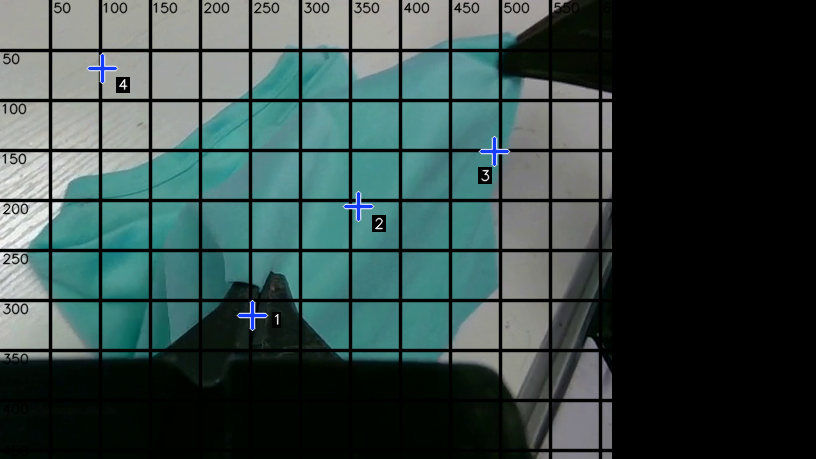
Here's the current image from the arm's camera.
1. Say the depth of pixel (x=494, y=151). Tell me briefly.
Maybe 26.4 centimeters.
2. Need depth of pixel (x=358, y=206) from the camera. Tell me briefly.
19.1 centimeters or so.
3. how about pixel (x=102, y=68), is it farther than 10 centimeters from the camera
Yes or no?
yes
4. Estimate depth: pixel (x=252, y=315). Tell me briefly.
Depth: 10.3 centimeters.
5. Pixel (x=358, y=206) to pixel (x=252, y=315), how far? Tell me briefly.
Estimated: 9.8 centimeters.
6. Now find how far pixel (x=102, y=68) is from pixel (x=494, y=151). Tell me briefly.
It's about 22.5 centimeters.
